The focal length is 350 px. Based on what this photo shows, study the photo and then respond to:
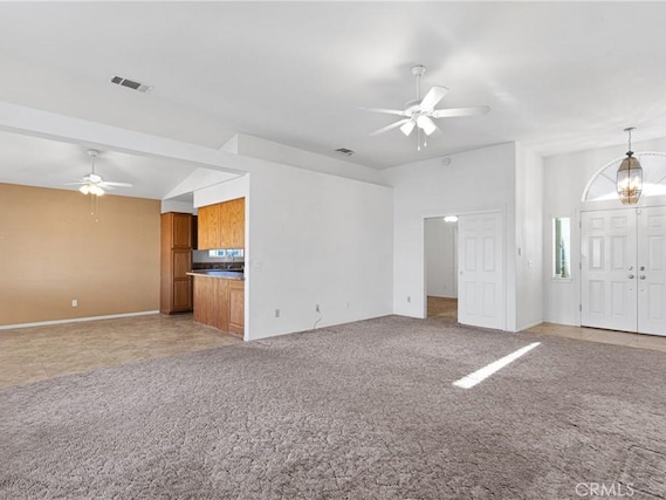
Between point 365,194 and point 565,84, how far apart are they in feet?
12.5

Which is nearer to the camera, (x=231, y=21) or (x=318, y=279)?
(x=231, y=21)

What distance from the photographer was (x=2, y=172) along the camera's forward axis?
579cm

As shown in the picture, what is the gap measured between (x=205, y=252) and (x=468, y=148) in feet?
19.2

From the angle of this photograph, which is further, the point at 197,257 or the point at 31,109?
the point at 197,257

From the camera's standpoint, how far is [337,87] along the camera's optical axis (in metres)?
4.10

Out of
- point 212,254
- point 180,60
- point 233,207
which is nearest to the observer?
point 180,60

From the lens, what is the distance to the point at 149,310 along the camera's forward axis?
25.8ft

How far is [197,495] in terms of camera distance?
188cm

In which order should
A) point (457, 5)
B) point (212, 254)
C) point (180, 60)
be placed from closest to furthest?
point (457, 5)
point (180, 60)
point (212, 254)

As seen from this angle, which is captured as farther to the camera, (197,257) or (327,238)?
(197,257)

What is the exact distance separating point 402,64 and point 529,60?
1.25 meters

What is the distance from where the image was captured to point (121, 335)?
5742 mm

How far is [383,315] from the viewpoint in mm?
7443

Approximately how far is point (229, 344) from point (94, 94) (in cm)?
367

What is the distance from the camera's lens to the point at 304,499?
1.87 m

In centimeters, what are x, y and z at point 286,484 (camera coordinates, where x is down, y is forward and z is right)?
(133, 200, -27)

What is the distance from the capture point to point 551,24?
2.97m

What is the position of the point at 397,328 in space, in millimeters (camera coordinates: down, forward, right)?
(1381, 6218, 1125)

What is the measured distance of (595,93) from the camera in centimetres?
427

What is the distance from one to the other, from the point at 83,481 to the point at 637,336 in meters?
7.38

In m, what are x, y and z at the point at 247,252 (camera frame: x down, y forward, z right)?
(0.04, 5.37, -1.31)

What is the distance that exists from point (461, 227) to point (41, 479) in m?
6.53
